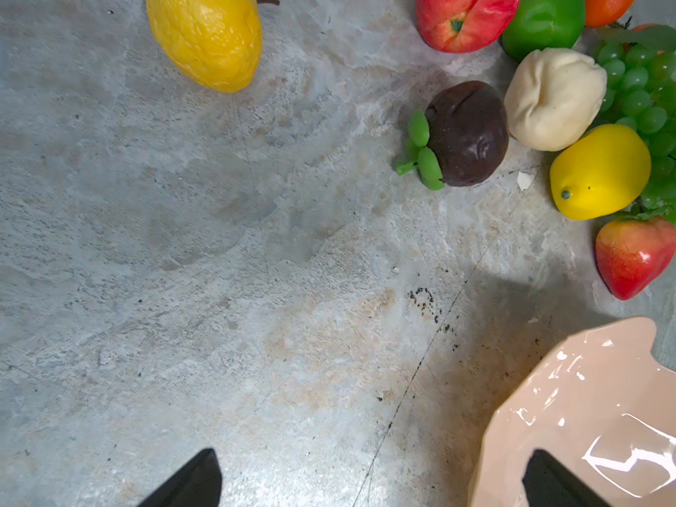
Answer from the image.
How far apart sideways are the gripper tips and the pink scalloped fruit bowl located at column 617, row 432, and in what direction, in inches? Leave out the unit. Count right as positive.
+8
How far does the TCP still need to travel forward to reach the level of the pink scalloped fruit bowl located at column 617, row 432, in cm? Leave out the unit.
13
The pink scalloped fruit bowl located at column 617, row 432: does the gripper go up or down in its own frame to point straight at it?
down
